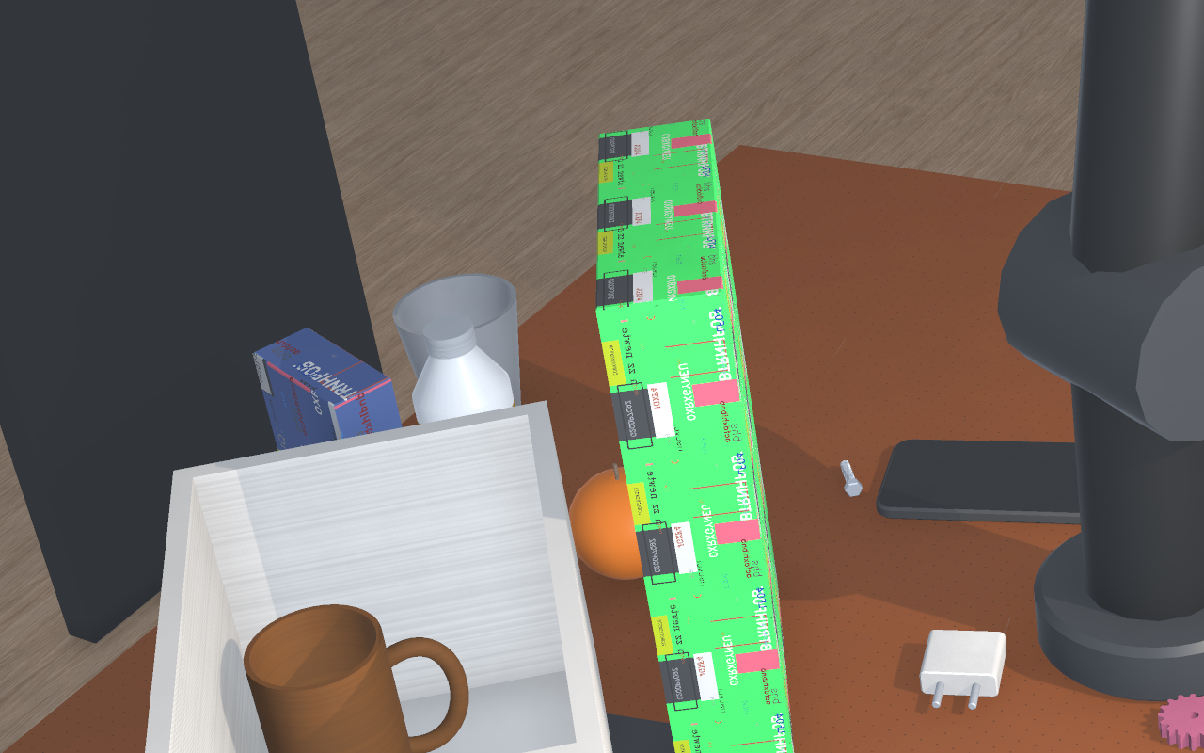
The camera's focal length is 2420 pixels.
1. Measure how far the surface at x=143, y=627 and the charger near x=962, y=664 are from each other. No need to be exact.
194 centimetres
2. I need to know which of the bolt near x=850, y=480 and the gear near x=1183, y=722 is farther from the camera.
The bolt
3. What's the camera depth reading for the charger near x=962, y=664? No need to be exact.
128 centimetres
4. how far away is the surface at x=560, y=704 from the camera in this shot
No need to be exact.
133 centimetres
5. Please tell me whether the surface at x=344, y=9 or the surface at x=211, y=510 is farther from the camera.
The surface at x=344, y=9
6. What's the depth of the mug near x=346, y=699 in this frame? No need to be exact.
121 centimetres
